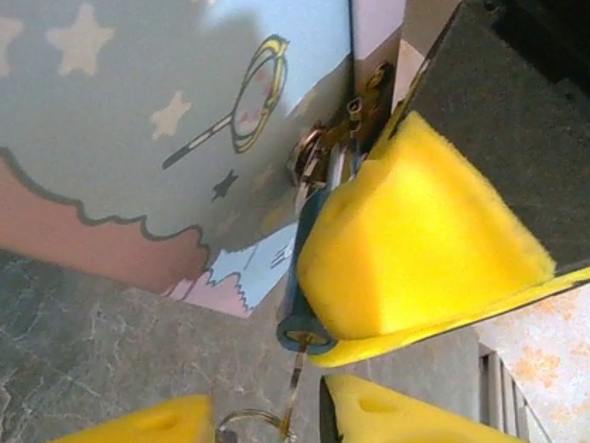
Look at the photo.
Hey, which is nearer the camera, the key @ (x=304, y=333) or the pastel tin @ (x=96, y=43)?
The pastel tin

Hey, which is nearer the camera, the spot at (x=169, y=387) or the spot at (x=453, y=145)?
The spot at (x=453, y=145)

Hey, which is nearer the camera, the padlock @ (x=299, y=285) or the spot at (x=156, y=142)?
The spot at (x=156, y=142)

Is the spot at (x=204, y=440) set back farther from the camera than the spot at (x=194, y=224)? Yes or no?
No

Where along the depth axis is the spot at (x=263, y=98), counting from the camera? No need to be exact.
Approximately 9 centimeters

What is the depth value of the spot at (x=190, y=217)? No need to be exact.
Approximately 9 centimeters

